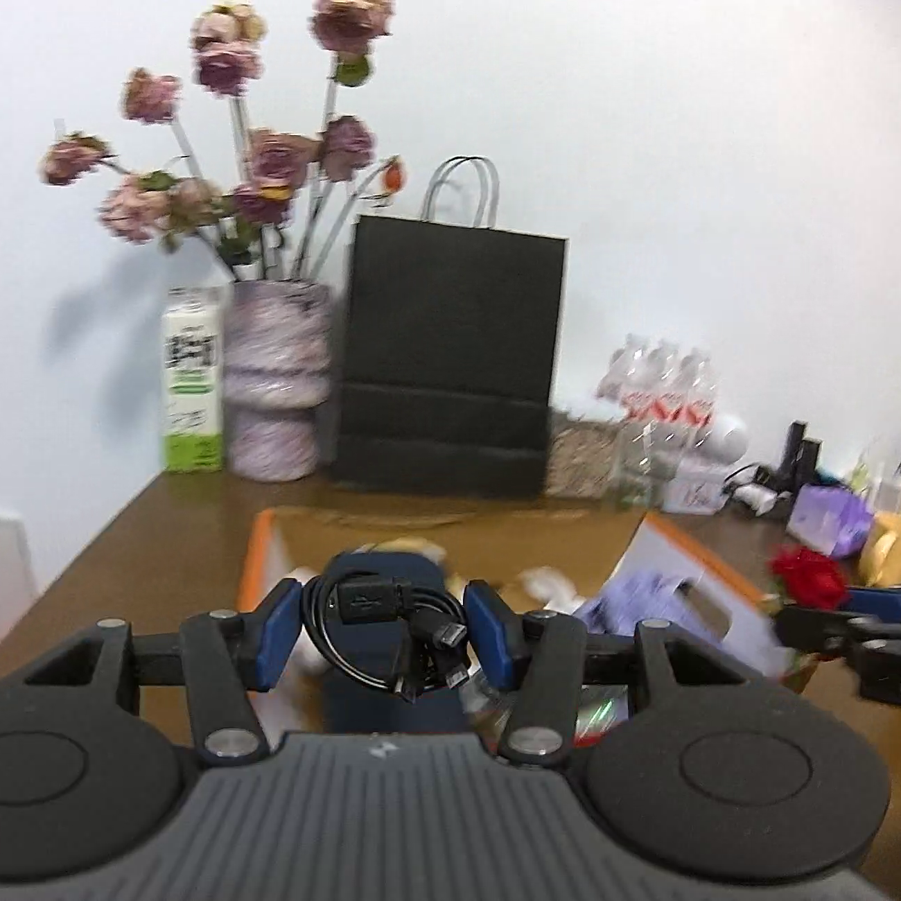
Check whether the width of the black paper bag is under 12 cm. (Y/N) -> N
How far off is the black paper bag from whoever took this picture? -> ~58.0 cm
